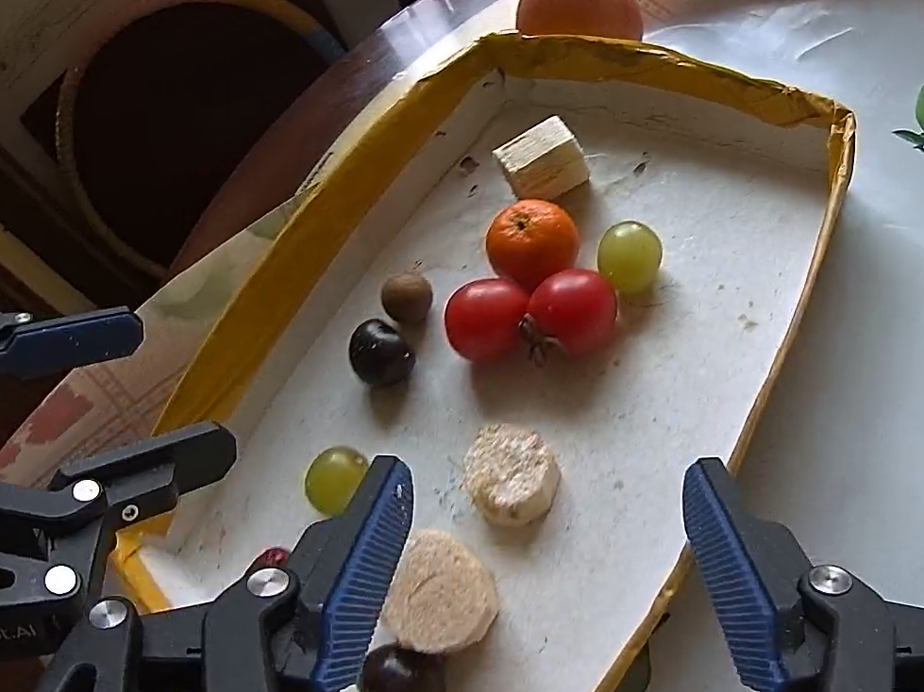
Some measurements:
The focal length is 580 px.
### Suppose the planner mirrors the frame horizontally. Which side, left or right, holds the shallow yellow-rimmed tray at 735,164?
left

### Would turning the camera right reduce the error in centring the yellow-green grape at 630,250?
yes

### Sweeping your eyes across from the right edge, would the yellow-green grape at 630,250 be seen after or before the midpoint?
before

